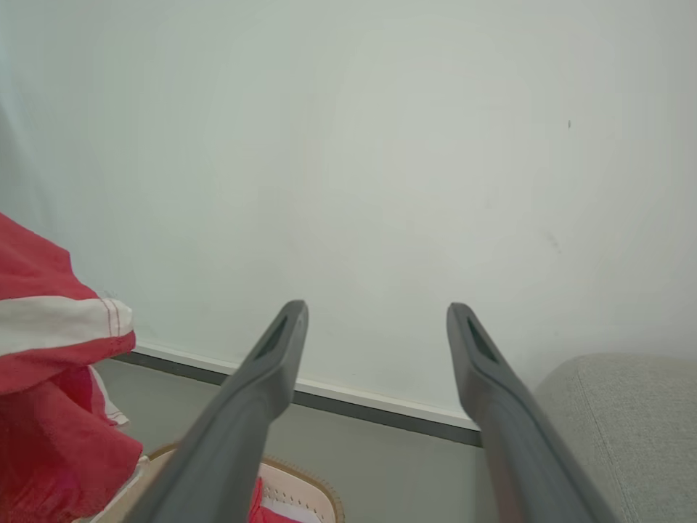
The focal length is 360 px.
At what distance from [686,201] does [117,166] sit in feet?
3.078

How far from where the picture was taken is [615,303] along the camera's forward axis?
1.649ft

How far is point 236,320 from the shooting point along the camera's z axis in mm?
756

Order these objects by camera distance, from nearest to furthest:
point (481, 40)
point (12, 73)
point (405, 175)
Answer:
point (481, 40), point (405, 175), point (12, 73)

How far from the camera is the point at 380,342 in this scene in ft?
2.179

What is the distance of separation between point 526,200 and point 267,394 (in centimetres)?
51.6

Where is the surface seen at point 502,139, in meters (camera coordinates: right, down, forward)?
(0.214, -0.170, 0.486)

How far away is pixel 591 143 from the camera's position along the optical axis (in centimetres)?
45.1

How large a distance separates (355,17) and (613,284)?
1.749ft

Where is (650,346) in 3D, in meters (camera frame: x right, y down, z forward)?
(0.479, 0.133, 0.504)

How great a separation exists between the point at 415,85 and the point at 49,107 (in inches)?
27.46

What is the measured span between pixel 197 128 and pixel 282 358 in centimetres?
64.3

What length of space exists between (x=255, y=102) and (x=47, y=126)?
0.467 m

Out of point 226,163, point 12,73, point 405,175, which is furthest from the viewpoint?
point 12,73

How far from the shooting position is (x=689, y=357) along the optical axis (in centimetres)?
48.8

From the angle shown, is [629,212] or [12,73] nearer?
[629,212]

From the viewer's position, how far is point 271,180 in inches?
24.44

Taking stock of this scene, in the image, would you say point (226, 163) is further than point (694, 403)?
Yes

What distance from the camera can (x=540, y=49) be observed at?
17.28 inches

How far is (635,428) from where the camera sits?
0.940ft

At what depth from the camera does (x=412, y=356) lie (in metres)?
0.651

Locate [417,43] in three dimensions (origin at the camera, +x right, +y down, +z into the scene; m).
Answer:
(0.091, -0.292, 0.484)

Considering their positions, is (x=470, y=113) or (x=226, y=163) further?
(x=226, y=163)
